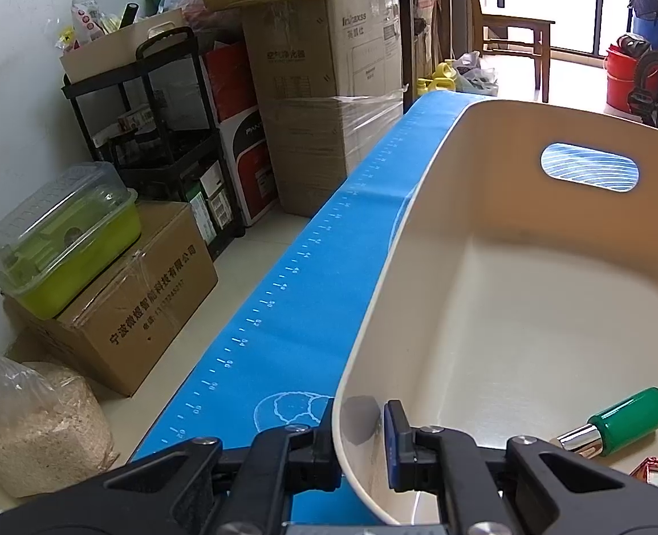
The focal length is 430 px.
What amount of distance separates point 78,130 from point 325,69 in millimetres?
672

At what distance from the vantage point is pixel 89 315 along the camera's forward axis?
0.698m

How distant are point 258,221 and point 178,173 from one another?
0.341 m

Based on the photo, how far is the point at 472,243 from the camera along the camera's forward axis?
31.6 centimetres

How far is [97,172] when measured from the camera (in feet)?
2.492

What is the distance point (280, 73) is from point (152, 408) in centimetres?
79.6

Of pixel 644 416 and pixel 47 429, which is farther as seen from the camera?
pixel 47 429

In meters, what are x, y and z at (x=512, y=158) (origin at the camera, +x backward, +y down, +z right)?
(-0.290, -0.084, 0.135)

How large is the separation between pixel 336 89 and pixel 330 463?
3.022 feet

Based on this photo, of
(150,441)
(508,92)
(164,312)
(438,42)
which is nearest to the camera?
(150,441)

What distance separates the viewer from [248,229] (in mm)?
1201

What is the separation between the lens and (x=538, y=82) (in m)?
1.797

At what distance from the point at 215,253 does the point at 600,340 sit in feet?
3.303

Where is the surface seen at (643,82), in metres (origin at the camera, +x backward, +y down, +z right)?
(-1.246, -0.790, 1.228)

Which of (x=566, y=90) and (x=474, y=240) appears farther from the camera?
(x=566, y=90)

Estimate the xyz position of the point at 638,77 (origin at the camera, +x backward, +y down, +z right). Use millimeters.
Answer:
(-1256, -815, 1216)

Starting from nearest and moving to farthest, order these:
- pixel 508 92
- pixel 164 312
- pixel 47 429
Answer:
pixel 47 429 → pixel 164 312 → pixel 508 92

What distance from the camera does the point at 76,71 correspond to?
2.578 feet

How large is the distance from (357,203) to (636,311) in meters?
0.263

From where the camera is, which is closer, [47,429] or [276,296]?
[276,296]

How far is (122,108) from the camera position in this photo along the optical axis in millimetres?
1038

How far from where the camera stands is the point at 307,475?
0.299ft

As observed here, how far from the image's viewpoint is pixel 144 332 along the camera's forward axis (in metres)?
0.829
